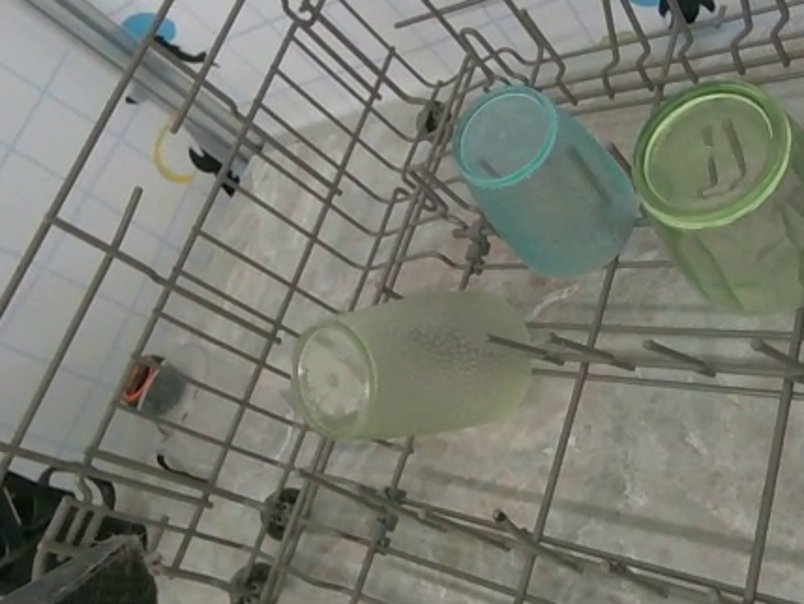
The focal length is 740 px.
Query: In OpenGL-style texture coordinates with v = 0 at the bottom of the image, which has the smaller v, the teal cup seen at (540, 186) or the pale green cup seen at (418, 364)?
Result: The pale green cup
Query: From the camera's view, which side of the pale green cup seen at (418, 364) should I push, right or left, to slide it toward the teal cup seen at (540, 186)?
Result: Left
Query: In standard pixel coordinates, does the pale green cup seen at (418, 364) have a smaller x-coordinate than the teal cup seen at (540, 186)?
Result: Yes
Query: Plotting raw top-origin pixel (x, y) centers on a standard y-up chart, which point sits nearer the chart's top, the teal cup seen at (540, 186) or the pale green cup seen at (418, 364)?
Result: The pale green cup
